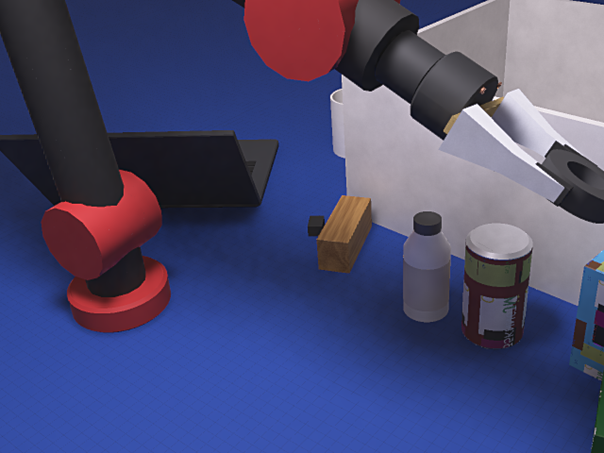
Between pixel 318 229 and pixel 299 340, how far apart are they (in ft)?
0.71

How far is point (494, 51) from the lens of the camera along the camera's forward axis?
118.9 cm

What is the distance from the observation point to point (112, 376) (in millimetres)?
796

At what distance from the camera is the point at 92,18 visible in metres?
2.06

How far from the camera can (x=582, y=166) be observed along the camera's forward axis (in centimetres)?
53.4

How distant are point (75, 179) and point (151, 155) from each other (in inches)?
7.36

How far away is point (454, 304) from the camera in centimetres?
85.9

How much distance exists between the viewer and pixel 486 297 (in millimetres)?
753

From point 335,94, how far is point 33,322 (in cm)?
59.1

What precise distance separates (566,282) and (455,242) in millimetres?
150

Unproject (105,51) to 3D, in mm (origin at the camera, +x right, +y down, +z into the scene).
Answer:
(-474, -422, 1793)

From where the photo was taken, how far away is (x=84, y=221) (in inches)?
30.86

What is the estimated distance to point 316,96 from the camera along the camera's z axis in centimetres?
144.5

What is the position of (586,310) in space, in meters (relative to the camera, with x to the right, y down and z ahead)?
(0.275, 0.082, 0.715)

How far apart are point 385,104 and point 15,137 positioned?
46.8cm

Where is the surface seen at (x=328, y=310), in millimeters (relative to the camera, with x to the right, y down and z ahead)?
(32, 98, 867)

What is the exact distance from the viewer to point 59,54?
2.409ft

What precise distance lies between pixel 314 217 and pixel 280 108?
1.465ft
